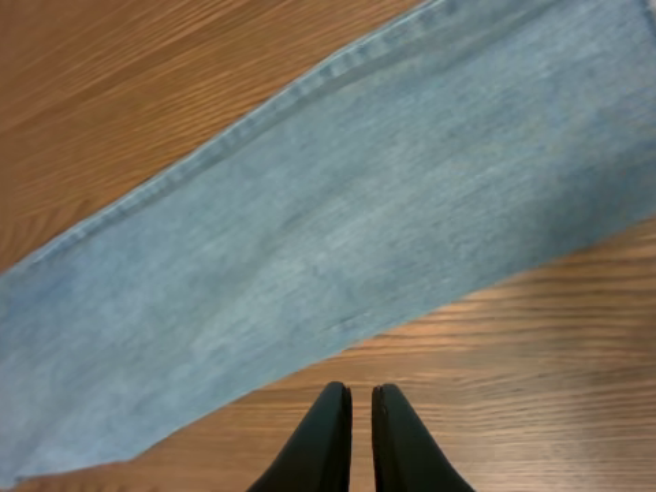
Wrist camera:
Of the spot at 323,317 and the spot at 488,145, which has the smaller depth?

Closer: the spot at 488,145

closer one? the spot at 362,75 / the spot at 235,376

The closer one is the spot at 362,75.

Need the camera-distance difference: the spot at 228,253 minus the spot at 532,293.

9.9 centimetres farther.

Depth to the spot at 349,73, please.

Somewhere near 29.4 centimetres.

